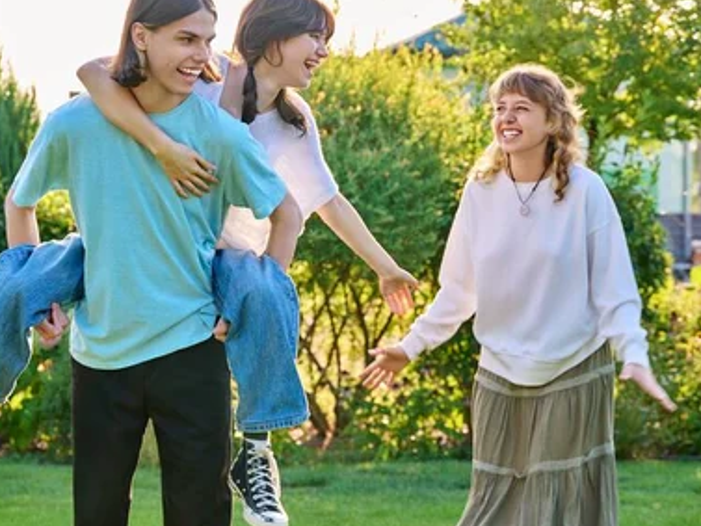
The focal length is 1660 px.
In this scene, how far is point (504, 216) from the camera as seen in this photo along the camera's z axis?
5.13 metres

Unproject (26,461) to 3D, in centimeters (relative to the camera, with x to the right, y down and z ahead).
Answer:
(-193, 119, 983)

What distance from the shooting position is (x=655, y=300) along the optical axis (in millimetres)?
11400

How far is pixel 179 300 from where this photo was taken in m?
3.75

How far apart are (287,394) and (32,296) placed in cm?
63

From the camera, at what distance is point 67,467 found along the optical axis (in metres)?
9.49

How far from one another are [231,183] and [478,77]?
10.2 m

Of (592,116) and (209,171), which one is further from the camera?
(592,116)

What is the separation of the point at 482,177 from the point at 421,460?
515 cm

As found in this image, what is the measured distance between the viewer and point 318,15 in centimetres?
411

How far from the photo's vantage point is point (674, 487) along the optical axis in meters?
8.86

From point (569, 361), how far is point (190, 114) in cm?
182

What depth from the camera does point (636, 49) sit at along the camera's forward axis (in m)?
12.9

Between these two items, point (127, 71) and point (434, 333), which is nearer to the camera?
point (127, 71)

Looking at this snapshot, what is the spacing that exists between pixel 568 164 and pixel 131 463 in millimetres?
1847

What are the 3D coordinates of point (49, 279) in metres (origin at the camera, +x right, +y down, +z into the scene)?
(-0.69, 0.04, 3.79)

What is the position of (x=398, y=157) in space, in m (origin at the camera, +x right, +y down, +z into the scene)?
(0.30, -0.66, 10.31)

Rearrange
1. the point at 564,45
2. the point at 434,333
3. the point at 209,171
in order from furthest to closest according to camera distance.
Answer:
the point at 564,45 → the point at 434,333 → the point at 209,171

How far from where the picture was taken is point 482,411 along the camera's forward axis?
5329 mm

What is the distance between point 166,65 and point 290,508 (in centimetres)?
458

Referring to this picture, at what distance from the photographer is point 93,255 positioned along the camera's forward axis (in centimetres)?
377

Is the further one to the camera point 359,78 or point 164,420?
point 359,78

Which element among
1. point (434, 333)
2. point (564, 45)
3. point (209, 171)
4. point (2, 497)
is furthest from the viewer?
point (564, 45)
